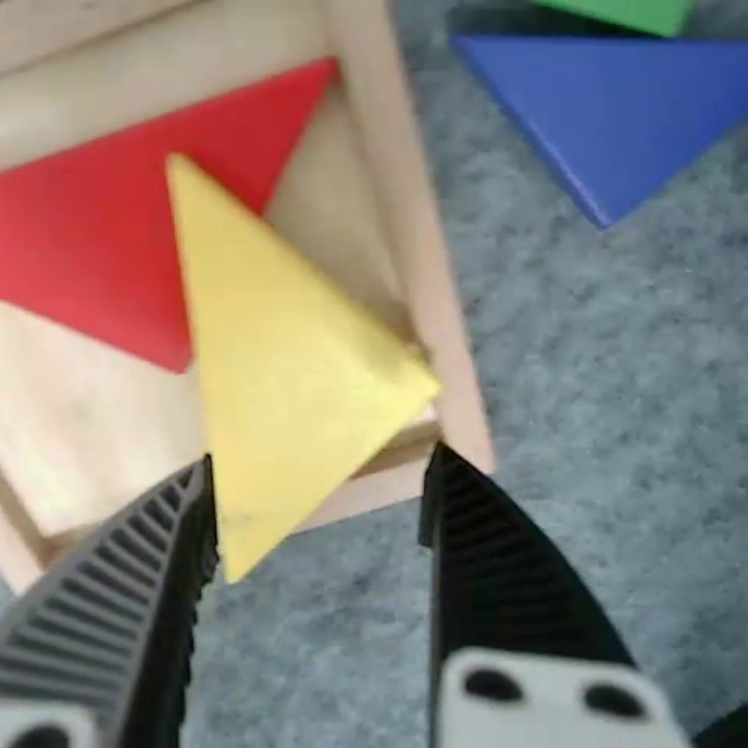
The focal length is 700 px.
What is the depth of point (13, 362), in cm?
15.6
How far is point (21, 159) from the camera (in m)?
0.135
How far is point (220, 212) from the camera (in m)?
0.129
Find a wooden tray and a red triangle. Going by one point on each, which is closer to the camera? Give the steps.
Wooden tray: pixel (41, 427), depth ~ 16.3 cm
Red triangle: pixel (66, 234), depth ~ 14.0 cm
Compare the depths: 14.0 < 16.3
Closer to the camera: red triangle
